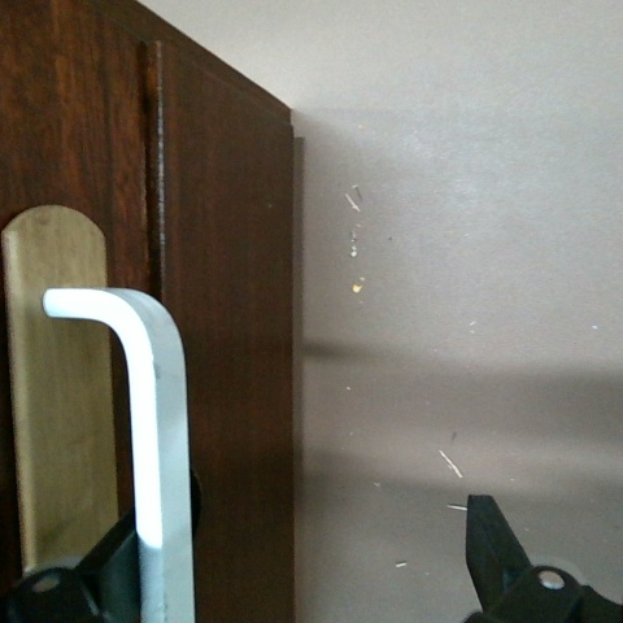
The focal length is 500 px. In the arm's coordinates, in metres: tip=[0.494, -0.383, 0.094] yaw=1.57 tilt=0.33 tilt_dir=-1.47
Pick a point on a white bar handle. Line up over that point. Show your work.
White bar handle: pixel (144, 327)
Going straight down, the gripper lands at: (397, 413)
Offset right in the picture ~ -0.026 m
Offset up in the picture ~ 0.066 m
Picture right, in the arm's axes = (cos(yaw), sin(yaw)) = (cos(1.57), sin(1.57)) = (0.001, 1.000)
Picture up, in the arm's axes = (-sin(yaw), cos(yaw)) = (-1.000, 0.001)
Move = offset right * picture right + offset up * picture up = -0.026 * (0.001, 1.000) + 0.066 * (-1.000, 0.001) = (-0.066, -0.026) m
Target = tip + move = (0.494, -0.383) + (-0.066, -0.026) = (0.428, -0.409) m
Length of the move = sqrt((-0.066)**2 + (-0.026)**2) = 0.071 m
Already lined up (within 0.02 m)? 0.071 >= 0.02, so no
